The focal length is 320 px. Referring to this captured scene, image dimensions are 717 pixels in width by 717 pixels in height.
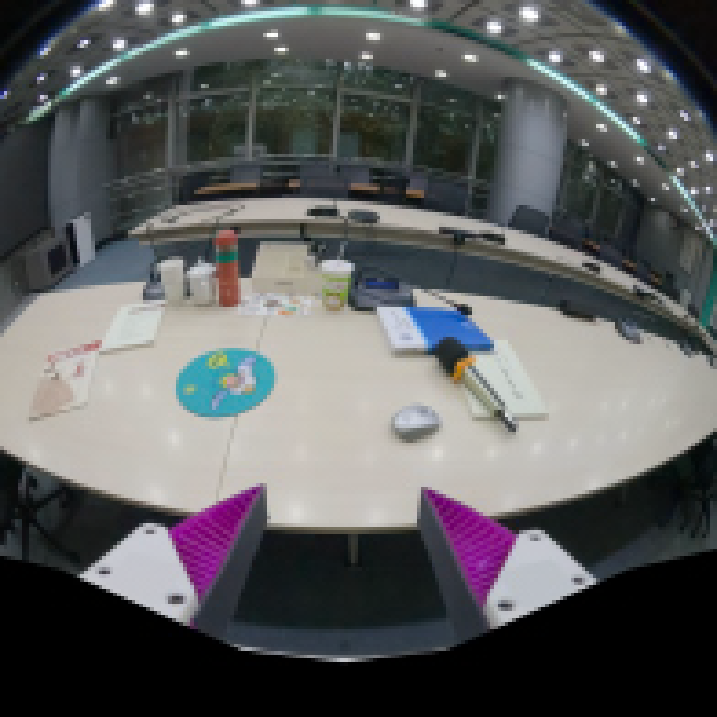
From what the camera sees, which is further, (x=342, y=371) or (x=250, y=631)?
(x=250, y=631)

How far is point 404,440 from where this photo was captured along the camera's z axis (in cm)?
57.0

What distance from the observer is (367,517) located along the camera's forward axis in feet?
1.44

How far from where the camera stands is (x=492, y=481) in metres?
0.51

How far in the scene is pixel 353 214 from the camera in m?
1.91

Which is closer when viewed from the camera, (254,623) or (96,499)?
(254,623)

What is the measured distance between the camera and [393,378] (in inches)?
28.00

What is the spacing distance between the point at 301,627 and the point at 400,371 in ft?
3.16

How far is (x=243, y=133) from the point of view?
154.83 inches

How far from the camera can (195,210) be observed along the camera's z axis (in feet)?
6.96

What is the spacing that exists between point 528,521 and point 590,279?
2045 millimetres

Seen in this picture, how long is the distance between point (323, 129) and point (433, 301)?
15.753 feet

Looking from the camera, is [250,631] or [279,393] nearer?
[279,393]

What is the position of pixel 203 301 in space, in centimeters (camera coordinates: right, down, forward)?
(-46.3, -17.5, 87.2)

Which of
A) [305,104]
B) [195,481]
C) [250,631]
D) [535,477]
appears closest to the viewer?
[195,481]

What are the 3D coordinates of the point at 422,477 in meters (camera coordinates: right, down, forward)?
(0.110, 0.199, 0.509)

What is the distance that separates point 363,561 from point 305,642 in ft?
1.36

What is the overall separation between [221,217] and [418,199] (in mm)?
2700

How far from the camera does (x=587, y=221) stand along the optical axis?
503.6cm

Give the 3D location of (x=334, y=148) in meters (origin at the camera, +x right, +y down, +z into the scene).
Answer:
(-0.348, -3.471, 4.427)

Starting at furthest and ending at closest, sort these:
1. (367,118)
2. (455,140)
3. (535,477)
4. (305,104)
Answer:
(455,140) → (367,118) → (305,104) → (535,477)

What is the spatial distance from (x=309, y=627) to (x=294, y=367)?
931 mm

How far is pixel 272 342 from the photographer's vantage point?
2.529ft
